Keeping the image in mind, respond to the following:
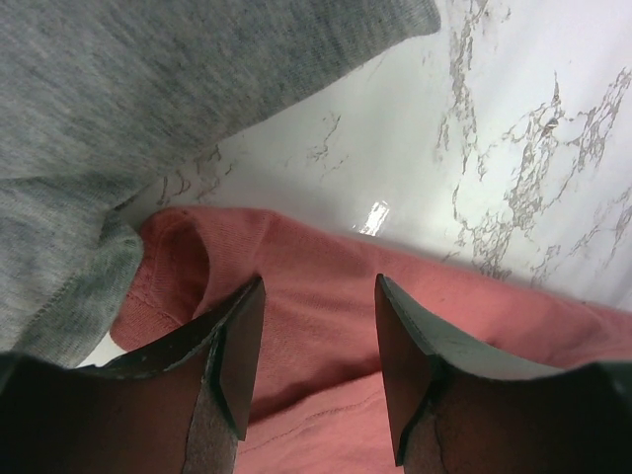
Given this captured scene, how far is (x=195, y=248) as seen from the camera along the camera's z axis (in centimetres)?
12.5

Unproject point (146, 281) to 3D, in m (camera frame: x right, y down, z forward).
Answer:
(-0.055, 0.014, 0.121)

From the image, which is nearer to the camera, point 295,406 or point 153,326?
point 153,326

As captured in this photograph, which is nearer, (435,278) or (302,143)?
(302,143)

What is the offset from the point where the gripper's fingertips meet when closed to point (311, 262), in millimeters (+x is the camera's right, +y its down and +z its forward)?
(-2, -10, -2)

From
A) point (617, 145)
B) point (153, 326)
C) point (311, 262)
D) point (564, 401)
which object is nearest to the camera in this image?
point (564, 401)

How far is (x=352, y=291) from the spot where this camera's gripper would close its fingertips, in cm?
2.0

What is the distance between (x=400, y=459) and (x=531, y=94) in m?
0.158

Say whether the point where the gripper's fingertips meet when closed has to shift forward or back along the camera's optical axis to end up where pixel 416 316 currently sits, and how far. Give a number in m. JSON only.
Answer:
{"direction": "back", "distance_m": 0.047}

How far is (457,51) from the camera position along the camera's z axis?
147 millimetres

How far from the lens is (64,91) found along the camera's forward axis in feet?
0.234

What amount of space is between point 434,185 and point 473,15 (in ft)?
0.217

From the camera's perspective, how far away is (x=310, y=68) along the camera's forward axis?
0.091 metres

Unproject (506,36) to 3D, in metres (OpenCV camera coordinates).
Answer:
(0.074, -0.081, 0.153)

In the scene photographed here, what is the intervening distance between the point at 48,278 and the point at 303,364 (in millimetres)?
104

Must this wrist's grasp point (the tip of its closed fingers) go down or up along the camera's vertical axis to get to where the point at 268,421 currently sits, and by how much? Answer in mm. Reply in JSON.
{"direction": "down", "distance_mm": 57}

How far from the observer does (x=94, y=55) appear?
0.070 m

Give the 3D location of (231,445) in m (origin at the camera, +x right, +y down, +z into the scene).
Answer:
(-0.023, 0.053, 0.098)

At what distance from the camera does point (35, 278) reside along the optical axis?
0.298 feet

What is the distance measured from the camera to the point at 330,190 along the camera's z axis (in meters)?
0.150

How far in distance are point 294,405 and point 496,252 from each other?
0.128m

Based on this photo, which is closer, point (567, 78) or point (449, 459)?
point (449, 459)

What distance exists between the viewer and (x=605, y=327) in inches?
10.73

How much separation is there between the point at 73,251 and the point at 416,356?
0.085 meters

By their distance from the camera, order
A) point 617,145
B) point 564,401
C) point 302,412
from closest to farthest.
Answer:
point 564,401
point 302,412
point 617,145

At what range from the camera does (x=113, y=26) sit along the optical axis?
6.8cm

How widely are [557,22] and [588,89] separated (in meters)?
0.041
